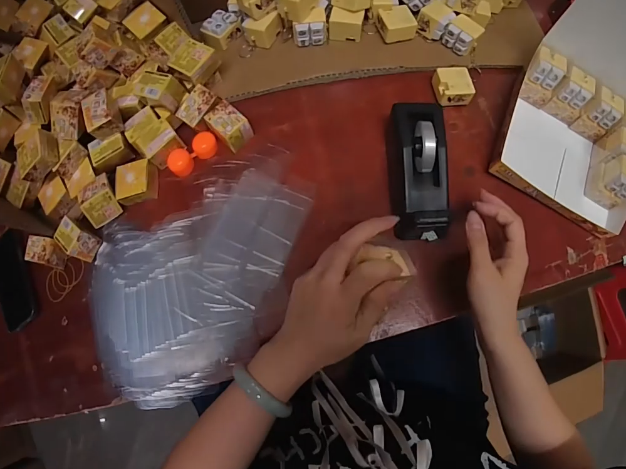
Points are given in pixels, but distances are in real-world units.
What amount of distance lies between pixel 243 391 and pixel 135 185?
28.3 centimetres

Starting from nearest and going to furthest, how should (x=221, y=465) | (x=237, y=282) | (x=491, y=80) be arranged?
(x=221, y=465) < (x=237, y=282) < (x=491, y=80)

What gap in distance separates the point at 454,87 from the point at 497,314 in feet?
0.966

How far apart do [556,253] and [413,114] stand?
0.264m

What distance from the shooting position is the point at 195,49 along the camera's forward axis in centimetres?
43.0

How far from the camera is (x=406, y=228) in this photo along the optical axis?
1.437 feet

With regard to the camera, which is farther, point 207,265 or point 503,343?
point 207,265

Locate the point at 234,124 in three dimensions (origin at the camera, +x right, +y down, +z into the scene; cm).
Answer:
(-9.6, -13.2, 44.1)

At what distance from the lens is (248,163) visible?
47.3 cm

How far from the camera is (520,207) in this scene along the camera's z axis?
449 mm

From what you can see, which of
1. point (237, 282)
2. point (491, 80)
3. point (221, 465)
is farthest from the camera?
point (491, 80)

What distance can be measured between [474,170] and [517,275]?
18.6 centimetres

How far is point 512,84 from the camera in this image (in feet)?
1.609

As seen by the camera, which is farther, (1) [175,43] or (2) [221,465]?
(1) [175,43]

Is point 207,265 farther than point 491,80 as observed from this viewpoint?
No

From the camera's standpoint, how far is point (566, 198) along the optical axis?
435 mm

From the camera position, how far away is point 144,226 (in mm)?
451

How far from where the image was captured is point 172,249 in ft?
1.442

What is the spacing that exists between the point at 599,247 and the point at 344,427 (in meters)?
0.423

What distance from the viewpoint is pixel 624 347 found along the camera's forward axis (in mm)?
803

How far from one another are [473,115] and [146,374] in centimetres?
53.6

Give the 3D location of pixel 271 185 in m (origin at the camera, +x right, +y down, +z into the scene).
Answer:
(-0.051, -0.059, 0.461)

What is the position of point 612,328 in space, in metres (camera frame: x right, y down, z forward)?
(0.866, 0.258, 0.845)
